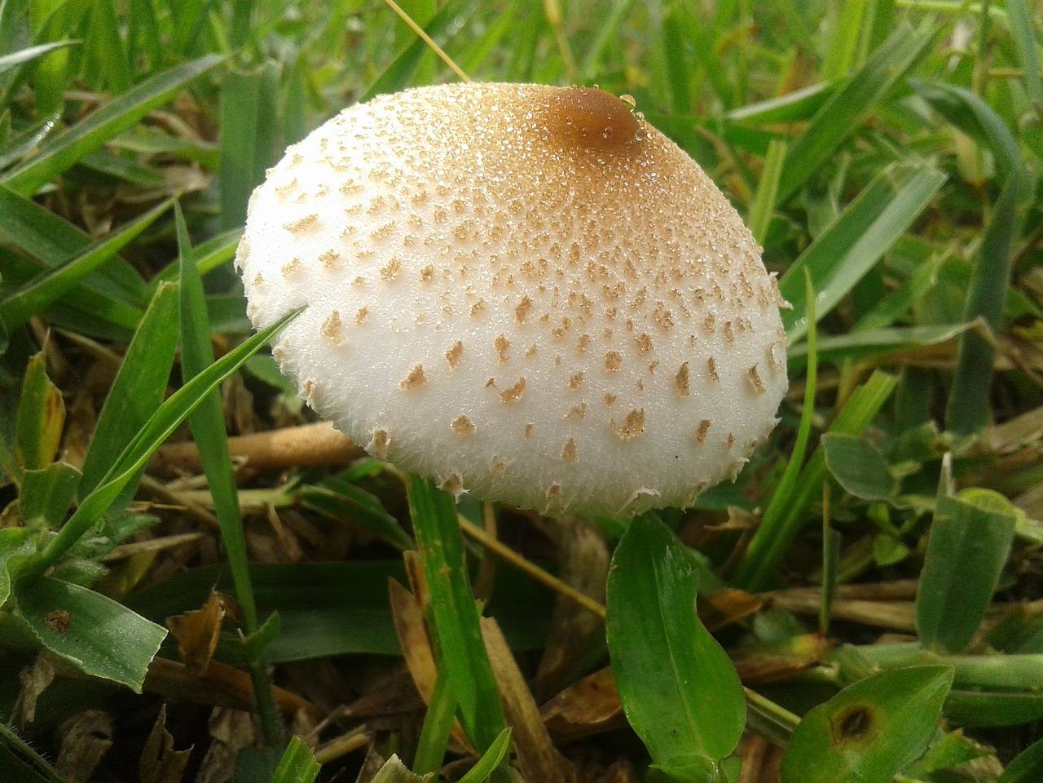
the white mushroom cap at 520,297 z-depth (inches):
5.2
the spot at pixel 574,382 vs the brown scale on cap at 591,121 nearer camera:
spot at pixel 574,382
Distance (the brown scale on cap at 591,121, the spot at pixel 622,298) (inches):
1.2
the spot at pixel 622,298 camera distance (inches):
5.3
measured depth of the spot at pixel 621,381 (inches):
5.2
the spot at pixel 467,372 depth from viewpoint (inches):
5.0
